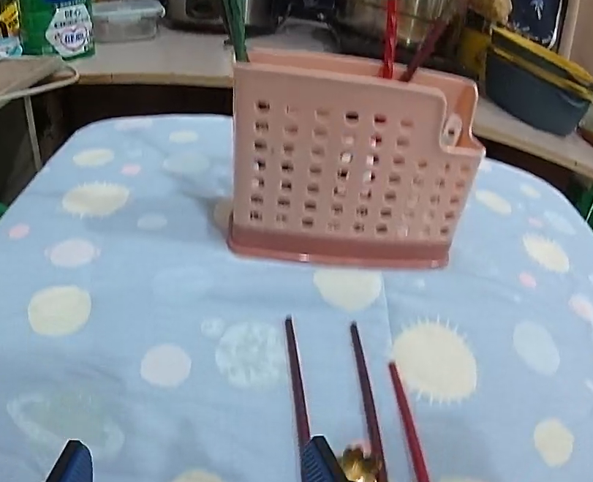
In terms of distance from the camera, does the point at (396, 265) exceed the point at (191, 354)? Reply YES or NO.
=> YES.
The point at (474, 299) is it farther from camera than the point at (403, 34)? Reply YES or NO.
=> NO.
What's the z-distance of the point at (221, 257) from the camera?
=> 337 millimeters.
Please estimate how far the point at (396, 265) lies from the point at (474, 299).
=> 70 millimeters.
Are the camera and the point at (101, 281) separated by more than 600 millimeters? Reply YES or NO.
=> NO.
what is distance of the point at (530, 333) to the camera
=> 323 millimeters.
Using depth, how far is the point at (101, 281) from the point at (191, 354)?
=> 94 millimeters.
